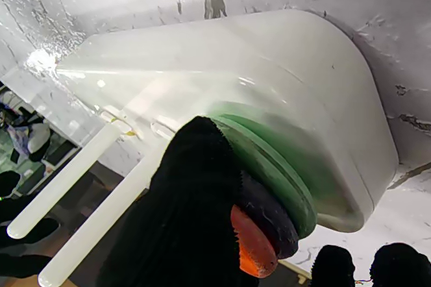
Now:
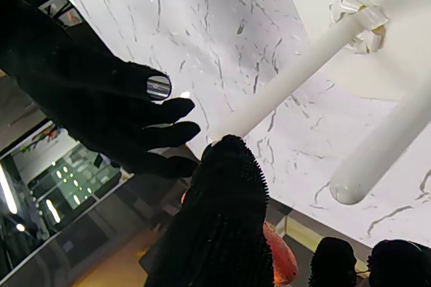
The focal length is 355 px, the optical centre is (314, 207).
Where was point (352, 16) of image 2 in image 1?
[110, 124]
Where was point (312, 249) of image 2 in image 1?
hidden
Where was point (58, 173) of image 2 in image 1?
out of view
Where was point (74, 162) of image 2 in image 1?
out of view
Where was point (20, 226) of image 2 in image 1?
out of view
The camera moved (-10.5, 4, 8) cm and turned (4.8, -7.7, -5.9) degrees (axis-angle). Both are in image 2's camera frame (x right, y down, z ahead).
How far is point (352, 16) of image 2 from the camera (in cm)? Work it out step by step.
Same point in image 1: (110, 124)
Lens distortion: small
Corrected for the turn = (110, 124) rotated by (-4.8, 7.7, 5.9) degrees = (179, 142)
Parallax in x = 179 − 352 = -173 px
Pixels from centre = 179 − 314 = -135 px
Depth = (focal length × move right − pixels from centre × move ahead) ÷ parallax = (355 × (-10.5) − (-135) × 8) ÷ (-173) = (-3727.5 − (-1080)) ÷ (-173) = -2647.5 ÷ (-173) = 15.3 cm
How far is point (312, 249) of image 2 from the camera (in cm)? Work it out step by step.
Same point in image 1: hidden, so can't triangulate
Depth ≈ 76.7 cm
